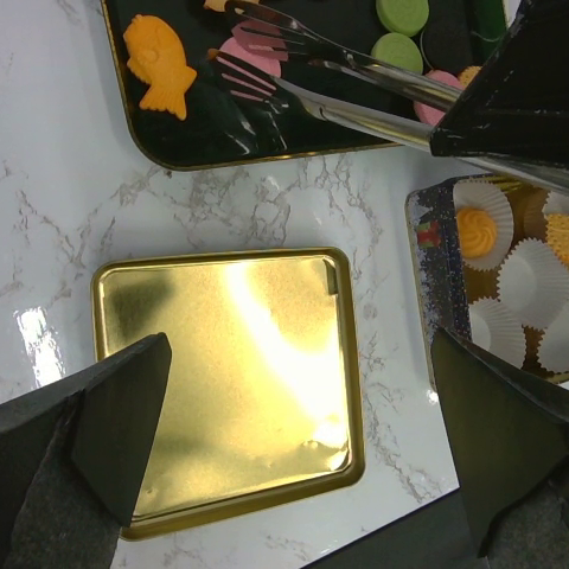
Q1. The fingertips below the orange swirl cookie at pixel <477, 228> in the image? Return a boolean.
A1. True.

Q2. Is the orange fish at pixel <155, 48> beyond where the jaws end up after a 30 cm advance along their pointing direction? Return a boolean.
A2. False

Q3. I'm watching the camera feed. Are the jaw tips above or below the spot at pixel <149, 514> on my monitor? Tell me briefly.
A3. The jaw tips appear above the spot at pixel <149, 514> in the shot.

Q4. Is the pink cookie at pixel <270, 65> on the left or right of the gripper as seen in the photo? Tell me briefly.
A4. Left, as far as I can tell.

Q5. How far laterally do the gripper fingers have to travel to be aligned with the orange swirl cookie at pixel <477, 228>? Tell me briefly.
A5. Probably 14.0 cm right.

